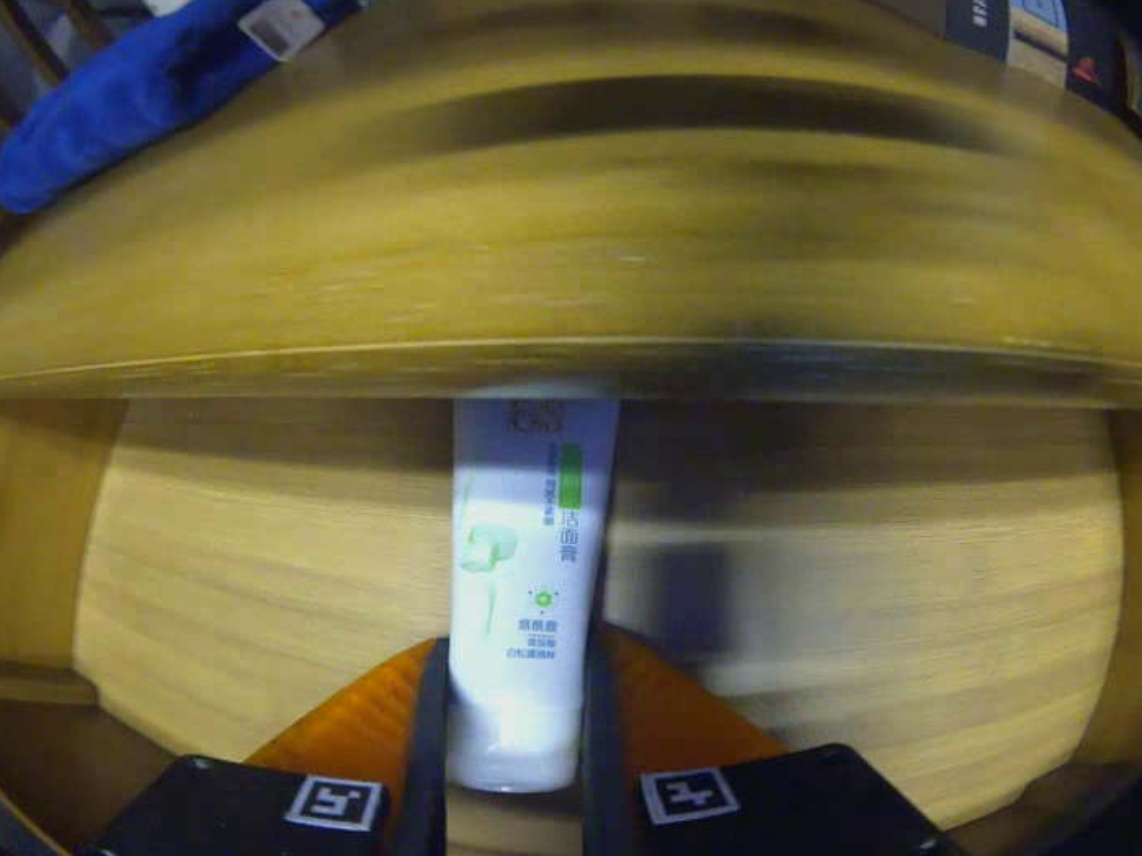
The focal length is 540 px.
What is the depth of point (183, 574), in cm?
20.2
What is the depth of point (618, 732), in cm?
8.8
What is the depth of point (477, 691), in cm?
11.7
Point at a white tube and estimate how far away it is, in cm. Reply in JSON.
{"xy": [526, 592], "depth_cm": 12.4}
